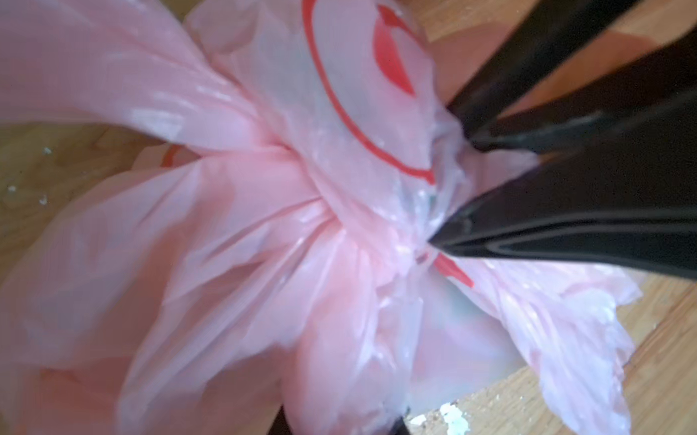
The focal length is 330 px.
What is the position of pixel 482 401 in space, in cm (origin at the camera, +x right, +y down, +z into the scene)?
(8.5, 11.1, 21.9)

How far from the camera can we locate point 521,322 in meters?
0.119

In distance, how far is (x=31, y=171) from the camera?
187 mm

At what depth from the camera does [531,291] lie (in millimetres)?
117

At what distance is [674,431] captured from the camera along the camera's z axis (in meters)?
0.241

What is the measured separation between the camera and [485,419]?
8.57 inches

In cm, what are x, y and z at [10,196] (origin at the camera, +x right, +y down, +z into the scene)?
(-19.2, -1.1, 18.3)

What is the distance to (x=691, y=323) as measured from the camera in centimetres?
25.6

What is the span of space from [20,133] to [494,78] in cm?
25.1

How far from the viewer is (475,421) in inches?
8.51

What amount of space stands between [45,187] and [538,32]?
0.245m

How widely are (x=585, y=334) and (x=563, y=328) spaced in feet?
0.034

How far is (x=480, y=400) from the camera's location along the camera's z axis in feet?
0.717

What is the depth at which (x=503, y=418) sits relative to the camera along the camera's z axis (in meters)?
0.220

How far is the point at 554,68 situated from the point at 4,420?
10.82 inches

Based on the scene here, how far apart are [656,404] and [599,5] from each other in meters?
0.298

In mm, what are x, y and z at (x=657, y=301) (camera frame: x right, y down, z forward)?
(226, 58, 254)
